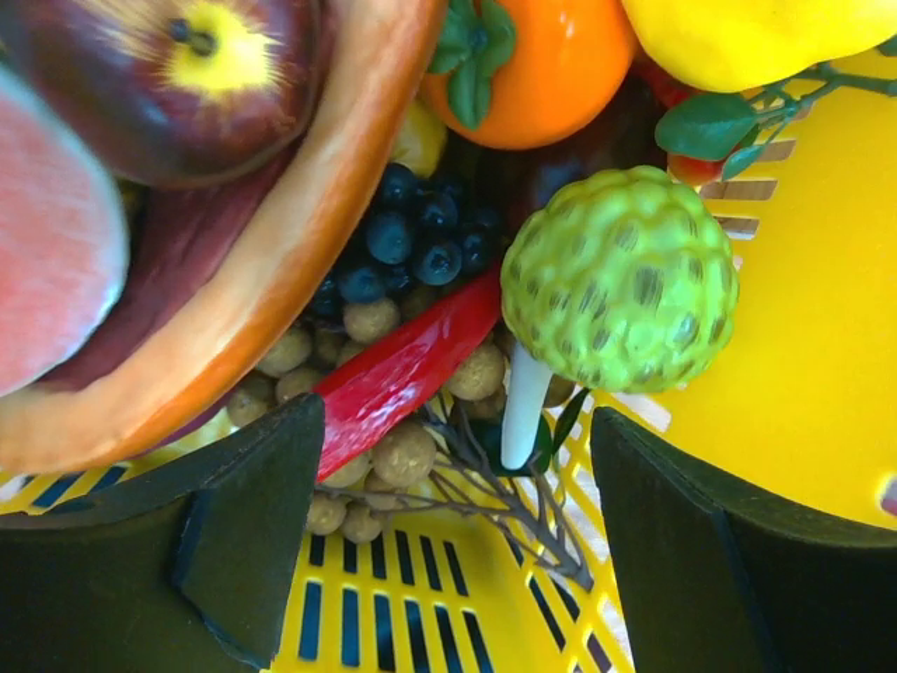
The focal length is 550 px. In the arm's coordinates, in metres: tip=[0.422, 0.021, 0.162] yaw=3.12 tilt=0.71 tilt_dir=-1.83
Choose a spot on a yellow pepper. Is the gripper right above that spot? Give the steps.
Yellow pepper: at (730, 45)
Spot straight below the gripper: (426, 362)
Gap right in the picture ≈ 0.063 m
Gap up in the picture ≈ 0.093 m
Picture right, in the arm's axes = (cos(yaw), sin(yaw)) = (cos(3.12), sin(3.12)) = (-1.000, 0.022)
Picture up, in the arm's axes = (-sin(yaw), cos(yaw)) = (-0.022, -1.000)
Move = gap right · picture right + gap up · picture up = 0.063 · (-1.000, 0.022) + 0.093 · (-0.022, -1.000) = (-0.065, -0.092) m
Goal = tip + move = (0.422, 0.021) + (-0.065, -0.092) = (0.357, -0.071) m
Length of the move = √((-0.065)² + (-0.092)²) = 0.113 m
Lined up (within 0.02 m)? 0.113 ≥ 0.02, so no
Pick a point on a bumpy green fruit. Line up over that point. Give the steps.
Bumpy green fruit: at (621, 279)
Spot straight below the gripper: (426, 362)
Gap right in the picture ≈ 0.048 m
Gap up in the picture ≈ 0.035 m
Picture right, in the arm's axes = (cos(yaw), sin(yaw)) = (cos(3.12), sin(3.12)) = (-1.000, 0.022)
Picture up, in the arm's axes = (-sin(yaw), cos(yaw)) = (-0.022, -1.000)
Move = gap right · picture right + gap up · picture up = 0.048 · (-1.000, 0.022) + 0.035 · (-0.022, -1.000) = (-0.049, -0.034) m
Goal = tip + move = (0.422, 0.021) + (-0.049, -0.034) = (0.373, -0.013) m
Length of the move = √((-0.049)² + (-0.034)²) = 0.060 m
Lined up before the move (within 0.02 m)? 0.060 ≥ 0.02, so no
